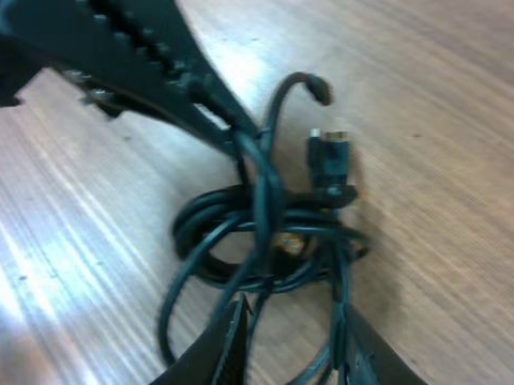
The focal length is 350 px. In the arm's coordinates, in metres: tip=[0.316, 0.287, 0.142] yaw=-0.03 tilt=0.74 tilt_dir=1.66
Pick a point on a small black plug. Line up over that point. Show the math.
Small black plug: at (329, 151)
Where the gripper would land: (317, 307)
Offset right in the picture ~ 0.010 m
Offset up in the picture ~ 0.105 m
Picture right, in the arm's axes = (cos(yaw), sin(yaw)) = (cos(-0.03), sin(-0.03)) = (1.000, -0.030)
Picture up, in the arm's axes = (-sin(yaw), cos(yaw)) = (0.030, 1.000)
Move = offset right * picture right + offset up * picture up = 0.010 * (1.000, -0.030) + 0.105 * (0.030, 1.000) = (0.013, 0.105) m
Target = tip + move = (0.316, 0.287) + (0.013, 0.105) = (0.329, 0.392) m
Distance to move = sqrt(0.013**2 + 0.105**2) = 0.106 m
Lined up before the move (within 0.02 m)? 0.106 >= 0.02, so no
